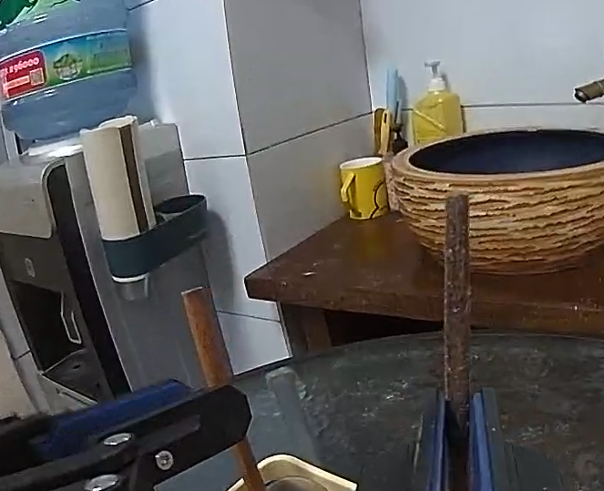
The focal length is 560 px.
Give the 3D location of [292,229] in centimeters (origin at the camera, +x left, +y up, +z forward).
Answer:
(1.7, 2.9, 101.2)

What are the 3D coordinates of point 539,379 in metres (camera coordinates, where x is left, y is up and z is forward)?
(-0.223, -0.129, 0.489)

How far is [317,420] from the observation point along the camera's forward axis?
515 mm

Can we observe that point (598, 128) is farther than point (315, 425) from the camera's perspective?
Yes

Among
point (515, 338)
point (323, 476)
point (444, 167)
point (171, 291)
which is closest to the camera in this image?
point (323, 476)

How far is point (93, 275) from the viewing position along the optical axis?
2.815 feet

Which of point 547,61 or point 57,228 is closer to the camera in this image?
point 57,228

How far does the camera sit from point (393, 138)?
110.7cm

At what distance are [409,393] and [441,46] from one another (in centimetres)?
77.7

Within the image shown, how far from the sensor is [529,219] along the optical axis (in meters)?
0.637

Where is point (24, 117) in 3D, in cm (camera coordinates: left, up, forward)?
(49.4, 21.5, 87.0)

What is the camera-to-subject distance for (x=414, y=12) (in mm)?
1060

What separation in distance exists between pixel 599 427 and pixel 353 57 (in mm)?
917

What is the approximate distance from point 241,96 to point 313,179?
0.233m

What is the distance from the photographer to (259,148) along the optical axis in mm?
933

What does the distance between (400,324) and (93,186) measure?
53.2 cm

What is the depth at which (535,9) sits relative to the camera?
0.914m

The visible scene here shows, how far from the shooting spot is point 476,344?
1.898 ft

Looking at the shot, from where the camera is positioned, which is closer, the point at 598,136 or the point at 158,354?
the point at 598,136

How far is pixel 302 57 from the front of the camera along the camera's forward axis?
3.272 feet

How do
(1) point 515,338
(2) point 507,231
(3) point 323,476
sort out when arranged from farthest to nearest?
(2) point 507,231 → (1) point 515,338 → (3) point 323,476

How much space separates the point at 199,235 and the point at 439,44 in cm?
59.5

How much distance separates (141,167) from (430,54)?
619mm
